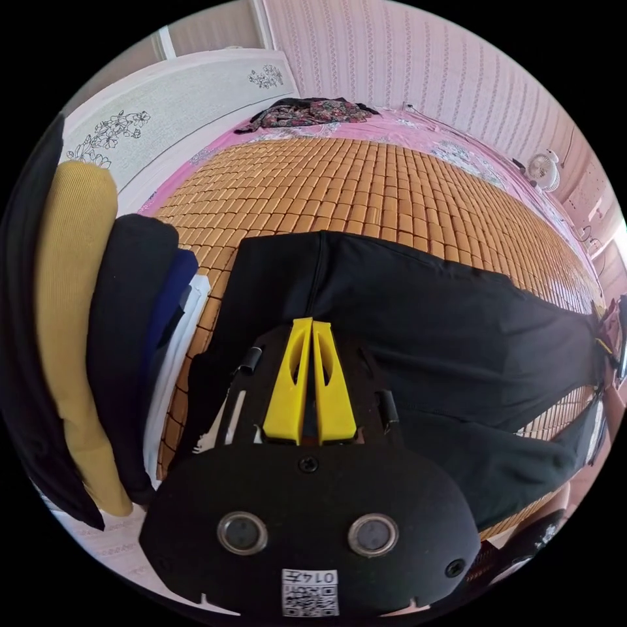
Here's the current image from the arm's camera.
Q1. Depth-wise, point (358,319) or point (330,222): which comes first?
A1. point (358,319)

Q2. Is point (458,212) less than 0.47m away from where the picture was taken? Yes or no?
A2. yes

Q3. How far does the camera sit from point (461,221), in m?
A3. 0.250m

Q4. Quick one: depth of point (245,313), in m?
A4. 0.223m

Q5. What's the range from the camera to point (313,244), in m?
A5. 0.239m

